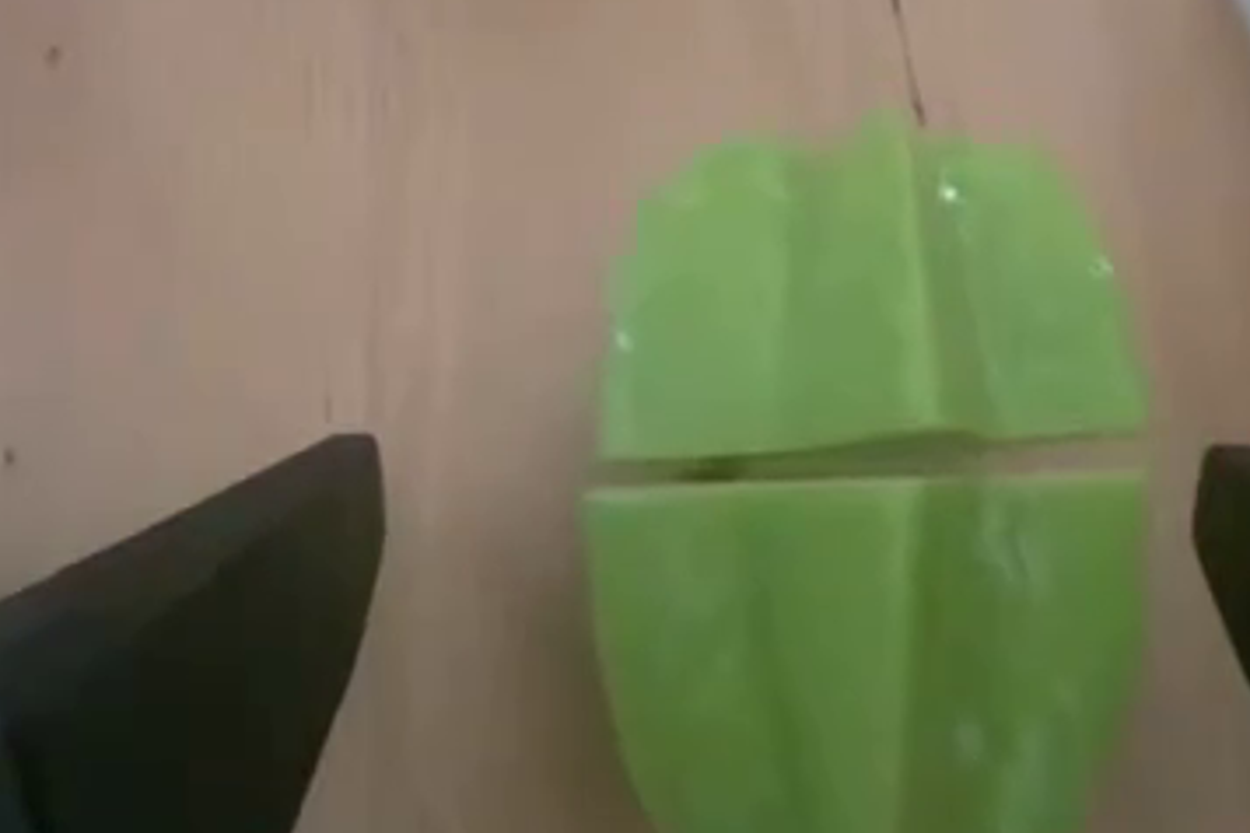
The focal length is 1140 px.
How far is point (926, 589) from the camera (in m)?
0.093
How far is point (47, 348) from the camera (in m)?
0.124
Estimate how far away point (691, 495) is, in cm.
9.7
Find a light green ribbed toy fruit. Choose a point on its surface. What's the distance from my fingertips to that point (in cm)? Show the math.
Where the fingertips would meet: pixel (799, 511), depth: about 10.9 cm
Light green ribbed toy fruit: pixel (870, 628), depth: about 9.4 cm
Forward = object depth - fingertip depth = 9.4 - 10.9 = -1.5 cm
Right of the fingertips: about 0.4 cm
Down from the fingertips: about 0.7 cm
Total distance = sqrt(forward^2 + right^2 + down^2) = sqrt((-1.5)^2 + 0.4^2 + 0.7^2) = 1.7 cm
